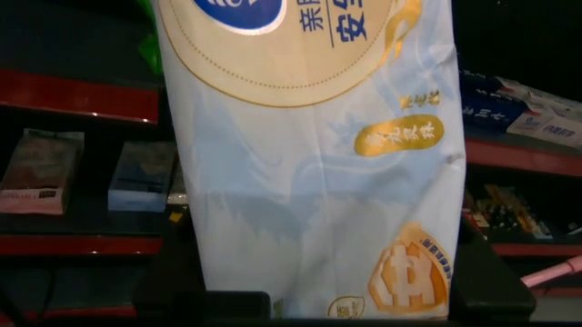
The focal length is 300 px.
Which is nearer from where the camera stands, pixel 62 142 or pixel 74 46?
pixel 74 46

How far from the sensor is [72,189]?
0.67 metres

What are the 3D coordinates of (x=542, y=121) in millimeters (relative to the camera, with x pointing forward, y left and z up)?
(549, -480, 85)

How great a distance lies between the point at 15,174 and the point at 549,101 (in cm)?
108.0

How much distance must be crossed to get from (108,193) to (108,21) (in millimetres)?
386

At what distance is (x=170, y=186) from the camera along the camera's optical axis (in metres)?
0.72

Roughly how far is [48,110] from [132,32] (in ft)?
0.49

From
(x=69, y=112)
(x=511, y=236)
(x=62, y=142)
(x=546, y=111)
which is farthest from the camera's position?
(x=511, y=236)

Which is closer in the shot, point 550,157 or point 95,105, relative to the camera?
point 95,105

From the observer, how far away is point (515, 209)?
1.06 metres

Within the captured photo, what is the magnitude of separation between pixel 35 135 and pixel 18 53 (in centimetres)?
45.4

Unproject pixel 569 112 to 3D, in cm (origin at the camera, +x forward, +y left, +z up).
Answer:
(57.5, -55.6, 10.6)

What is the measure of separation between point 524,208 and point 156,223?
48.33 inches

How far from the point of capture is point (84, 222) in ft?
2.14

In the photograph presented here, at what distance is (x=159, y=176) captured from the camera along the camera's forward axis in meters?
0.72

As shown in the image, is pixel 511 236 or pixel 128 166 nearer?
pixel 128 166

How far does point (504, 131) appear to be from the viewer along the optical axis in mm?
554

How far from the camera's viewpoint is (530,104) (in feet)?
1.75

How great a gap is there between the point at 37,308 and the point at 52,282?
6.8cm

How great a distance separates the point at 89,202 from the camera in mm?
674

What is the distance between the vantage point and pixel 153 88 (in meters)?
0.36

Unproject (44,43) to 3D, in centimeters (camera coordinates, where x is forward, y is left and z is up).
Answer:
(35.8, 28.0, 14.6)

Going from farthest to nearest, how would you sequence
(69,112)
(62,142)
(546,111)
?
(62,142) > (546,111) > (69,112)
